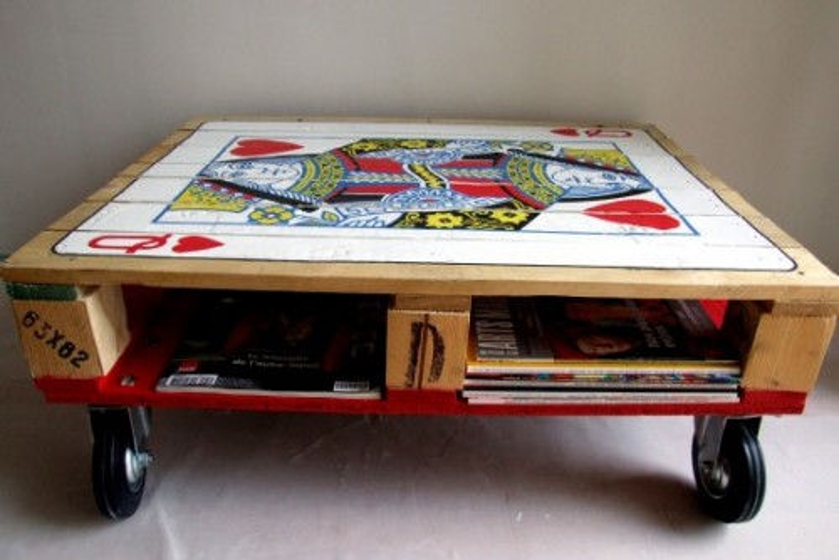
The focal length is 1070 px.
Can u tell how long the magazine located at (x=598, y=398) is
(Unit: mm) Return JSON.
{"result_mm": 280}

